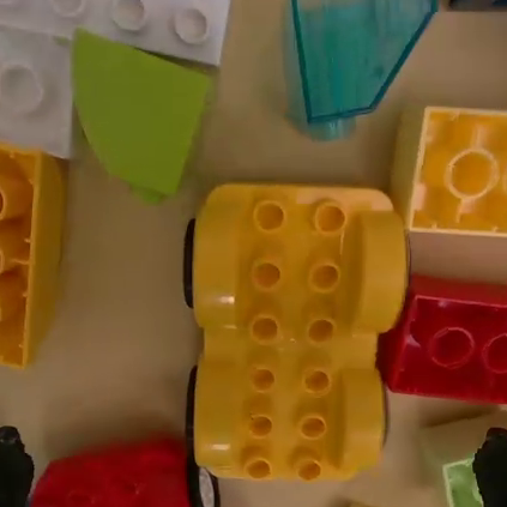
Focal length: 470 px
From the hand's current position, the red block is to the right.
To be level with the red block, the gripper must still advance 4.6 centimeters.
